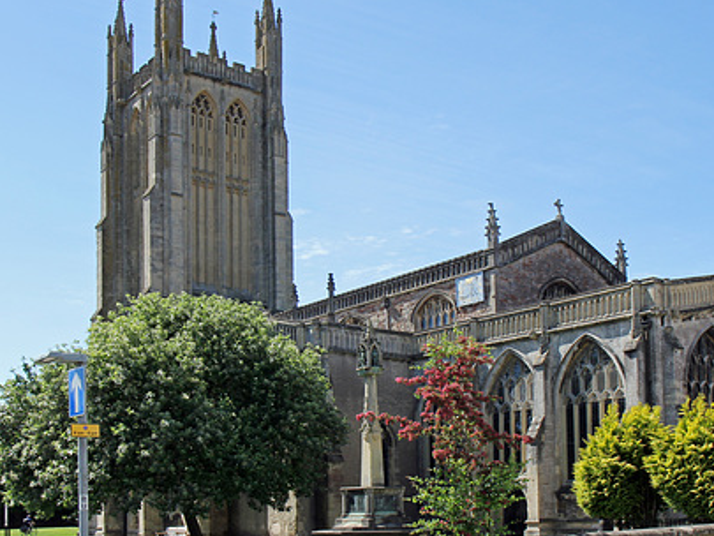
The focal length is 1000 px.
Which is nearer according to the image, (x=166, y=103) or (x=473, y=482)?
(x=473, y=482)

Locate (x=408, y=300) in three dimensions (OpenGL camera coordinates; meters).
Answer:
(2.32, -1.48, -45.33)

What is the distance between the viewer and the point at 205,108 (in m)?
61.5

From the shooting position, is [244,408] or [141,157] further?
[141,157]

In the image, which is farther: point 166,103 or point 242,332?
point 166,103

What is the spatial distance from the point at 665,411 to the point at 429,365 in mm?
8880

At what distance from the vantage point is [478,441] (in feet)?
70.9

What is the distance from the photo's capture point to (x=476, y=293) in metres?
41.0

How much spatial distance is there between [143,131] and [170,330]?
3238cm

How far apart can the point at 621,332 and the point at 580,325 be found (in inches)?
67.5

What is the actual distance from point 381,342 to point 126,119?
3214 cm

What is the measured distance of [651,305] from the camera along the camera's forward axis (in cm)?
2867

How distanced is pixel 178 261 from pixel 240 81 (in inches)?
513

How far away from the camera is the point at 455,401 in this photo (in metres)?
21.6

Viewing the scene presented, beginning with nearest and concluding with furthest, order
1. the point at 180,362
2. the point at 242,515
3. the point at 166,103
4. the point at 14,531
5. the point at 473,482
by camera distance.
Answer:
the point at 473,482, the point at 180,362, the point at 242,515, the point at 166,103, the point at 14,531

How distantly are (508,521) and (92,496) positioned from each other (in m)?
13.0

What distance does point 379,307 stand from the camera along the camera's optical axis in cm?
4724

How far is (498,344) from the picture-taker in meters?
34.0

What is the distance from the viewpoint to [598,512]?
24.4 metres

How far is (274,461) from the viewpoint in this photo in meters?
30.0

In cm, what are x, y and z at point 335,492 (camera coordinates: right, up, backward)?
(-70, -743, -3294)

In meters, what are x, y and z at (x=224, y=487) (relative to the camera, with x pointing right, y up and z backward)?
(-3.82, -6.36, -29.10)

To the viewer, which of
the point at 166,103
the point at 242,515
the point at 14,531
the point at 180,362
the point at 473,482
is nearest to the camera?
the point at 473,482
